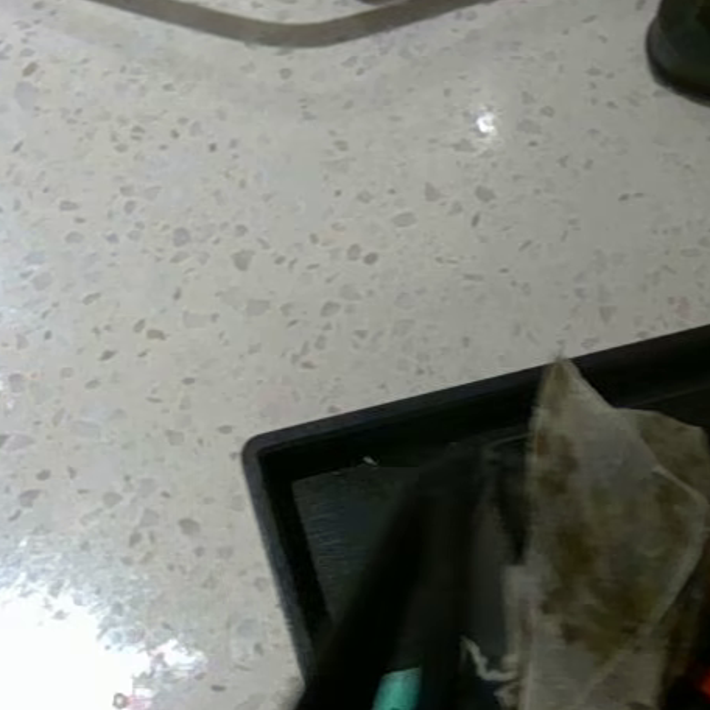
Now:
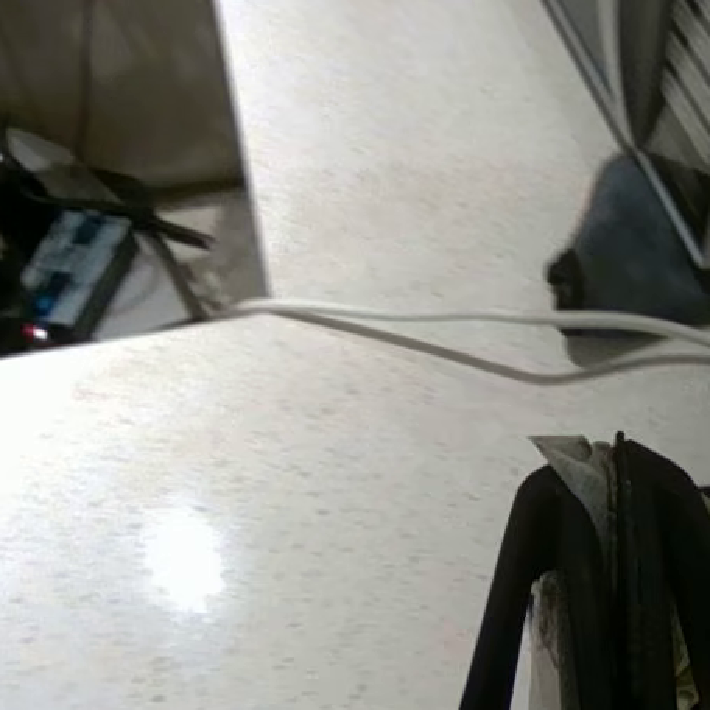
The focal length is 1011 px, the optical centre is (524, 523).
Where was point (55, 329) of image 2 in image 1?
out of view
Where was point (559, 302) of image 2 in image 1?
out of view
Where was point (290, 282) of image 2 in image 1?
out of view
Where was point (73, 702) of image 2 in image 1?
out of view
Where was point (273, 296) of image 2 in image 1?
out of view
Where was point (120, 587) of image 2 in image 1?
out of view
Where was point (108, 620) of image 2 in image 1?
out of view
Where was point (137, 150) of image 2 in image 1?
out of view
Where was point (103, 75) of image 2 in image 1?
out of view
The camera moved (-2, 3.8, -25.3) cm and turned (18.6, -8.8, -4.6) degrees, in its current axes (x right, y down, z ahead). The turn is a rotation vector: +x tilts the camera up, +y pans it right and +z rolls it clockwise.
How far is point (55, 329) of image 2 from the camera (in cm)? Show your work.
Match in image 1: out of view, so can't triangulate
Depth by eye ≈ 132.5 cm
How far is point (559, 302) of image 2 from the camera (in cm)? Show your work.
Match in image 1: out of view, so can't triangulate
Depth by eye ≈ 51.5 cm
